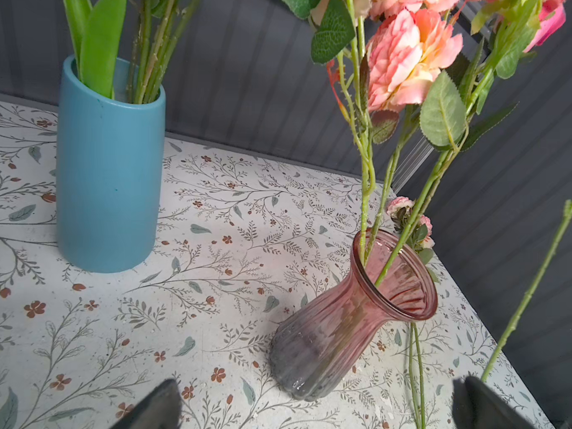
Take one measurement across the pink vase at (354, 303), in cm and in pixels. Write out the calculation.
Actual size: about 22.3 cm
Edge pixels: (271, 366), (418, 257)
Size in the image = sqrt((418 - 271)^2 + (366 - 257)^2) = 183 px
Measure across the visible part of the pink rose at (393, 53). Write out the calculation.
Actual size: about 5.3 cm
Edge pixels: (372, 37), (432, 82)
Size in the image = sqrt((432 - 372)^2 + (82 - 37)^2) = 75 px
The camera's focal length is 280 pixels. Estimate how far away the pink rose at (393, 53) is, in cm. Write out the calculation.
Depth = focal length * actual size / size in the image = 280 * 5.3 / 75 = 19.8 cm
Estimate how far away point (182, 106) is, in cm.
56.7
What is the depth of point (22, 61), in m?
0.433
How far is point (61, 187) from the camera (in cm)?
26.8
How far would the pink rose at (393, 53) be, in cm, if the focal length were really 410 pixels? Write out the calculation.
Depth = focal length * actual size / size in the image = 410 * 5.3 / 75 = 29.0 cm
